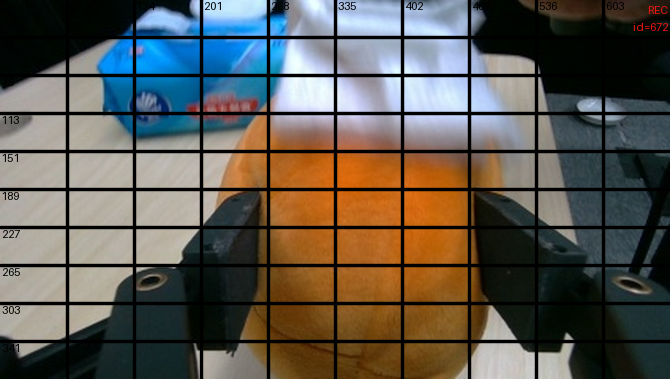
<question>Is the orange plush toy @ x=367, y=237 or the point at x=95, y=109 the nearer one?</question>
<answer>The orange plush toy @ x=367, y=237</answer>
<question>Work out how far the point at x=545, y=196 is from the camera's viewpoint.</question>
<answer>0.229 m</answer>
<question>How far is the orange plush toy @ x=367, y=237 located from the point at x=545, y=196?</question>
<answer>0.202 m</answer>
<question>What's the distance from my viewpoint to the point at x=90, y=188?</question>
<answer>0.268 m</answer>
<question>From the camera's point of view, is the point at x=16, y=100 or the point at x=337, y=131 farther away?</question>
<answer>The point at x=16, y=100</answer>
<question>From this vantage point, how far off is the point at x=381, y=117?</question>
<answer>0.085 m</answer>
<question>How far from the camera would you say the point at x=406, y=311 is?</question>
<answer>0.074 m</answer>
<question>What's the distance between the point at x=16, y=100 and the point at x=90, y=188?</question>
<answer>0.241 m</answer>
